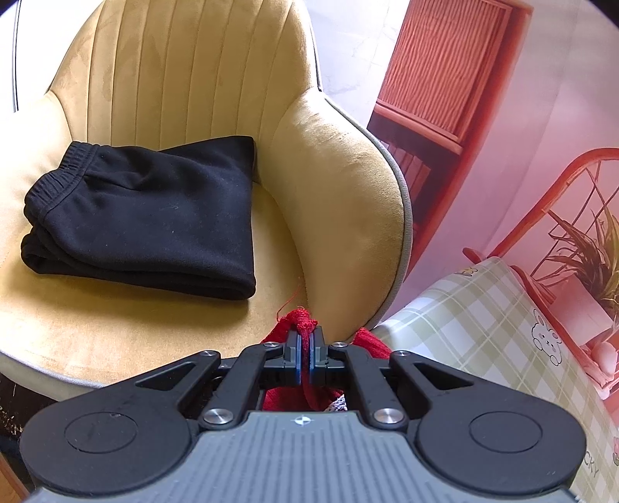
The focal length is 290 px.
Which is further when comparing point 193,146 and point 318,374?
point 193,146

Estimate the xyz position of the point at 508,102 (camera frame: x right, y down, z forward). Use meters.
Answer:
(0.322, -0.253, 0.325)

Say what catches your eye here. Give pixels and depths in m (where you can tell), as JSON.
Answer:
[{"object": "red pants", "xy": [303, 318]}, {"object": "table", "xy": [484, 310], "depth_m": 0.293}, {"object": "beige upholstered chair", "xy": [341, 186], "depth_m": 0.282}]

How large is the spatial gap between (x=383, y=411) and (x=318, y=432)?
0.017 meters

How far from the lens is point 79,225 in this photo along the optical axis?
0.258 m

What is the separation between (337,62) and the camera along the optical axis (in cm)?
89.8

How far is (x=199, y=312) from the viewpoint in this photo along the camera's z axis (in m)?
0.289

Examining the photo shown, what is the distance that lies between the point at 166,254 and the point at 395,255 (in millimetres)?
213

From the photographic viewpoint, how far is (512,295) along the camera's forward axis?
1.068ft

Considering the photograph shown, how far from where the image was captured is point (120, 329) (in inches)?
9.78

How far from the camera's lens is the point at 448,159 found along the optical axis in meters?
0.449

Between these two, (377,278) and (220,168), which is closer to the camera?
(377,278)

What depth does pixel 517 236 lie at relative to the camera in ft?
1.322

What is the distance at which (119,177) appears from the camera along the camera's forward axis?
1.087 feet

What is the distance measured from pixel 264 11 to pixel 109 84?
0.303 metres

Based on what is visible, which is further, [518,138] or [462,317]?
[518,138]

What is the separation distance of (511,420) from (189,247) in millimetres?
291

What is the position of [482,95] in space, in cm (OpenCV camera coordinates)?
(29.0, -27.2, 35.3)
